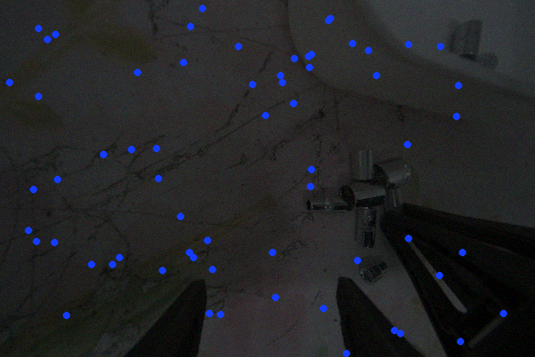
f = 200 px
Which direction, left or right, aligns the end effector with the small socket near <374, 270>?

right

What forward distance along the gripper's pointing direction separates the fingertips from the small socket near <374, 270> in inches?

about 1.5 inches

